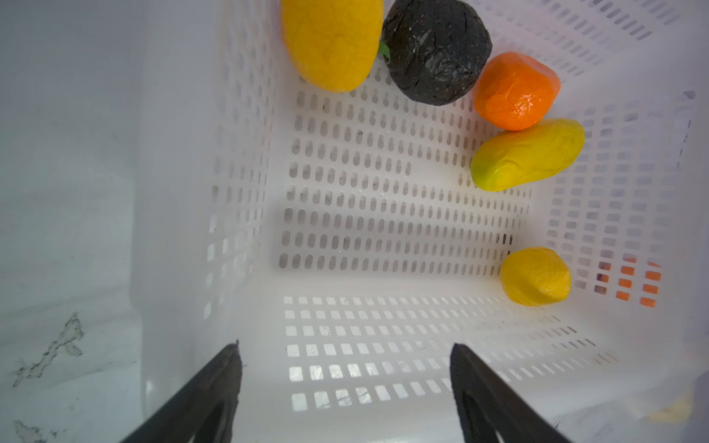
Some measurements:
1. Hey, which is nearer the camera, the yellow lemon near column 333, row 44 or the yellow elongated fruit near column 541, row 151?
yellow lemon
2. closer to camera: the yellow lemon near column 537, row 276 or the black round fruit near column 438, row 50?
black round fruit
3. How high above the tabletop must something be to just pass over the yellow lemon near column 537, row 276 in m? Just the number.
0.054
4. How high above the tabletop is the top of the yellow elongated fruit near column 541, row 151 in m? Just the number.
0.057
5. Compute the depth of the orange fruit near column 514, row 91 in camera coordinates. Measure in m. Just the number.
0.197
